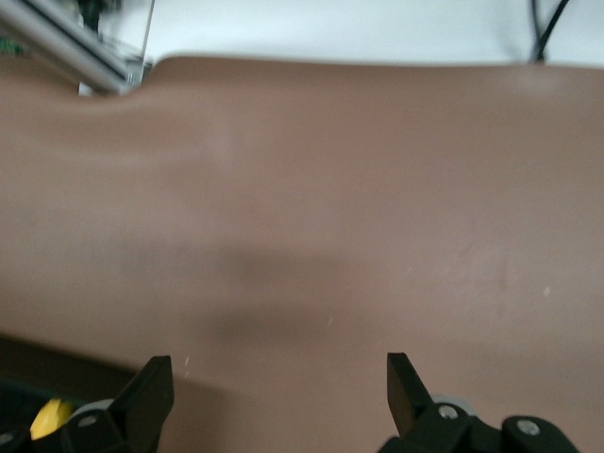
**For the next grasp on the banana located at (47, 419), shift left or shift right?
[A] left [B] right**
[A] left

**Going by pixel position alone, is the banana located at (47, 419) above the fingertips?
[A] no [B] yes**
[A] no

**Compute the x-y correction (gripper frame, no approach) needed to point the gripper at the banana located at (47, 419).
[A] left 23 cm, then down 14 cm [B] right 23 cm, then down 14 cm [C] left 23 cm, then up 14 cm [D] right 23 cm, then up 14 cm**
[A] left 23 cm, then down 14 cm

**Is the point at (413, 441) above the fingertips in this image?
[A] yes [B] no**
[B] no

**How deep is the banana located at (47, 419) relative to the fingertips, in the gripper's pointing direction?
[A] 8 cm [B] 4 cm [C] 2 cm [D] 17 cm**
[D] 17 cm

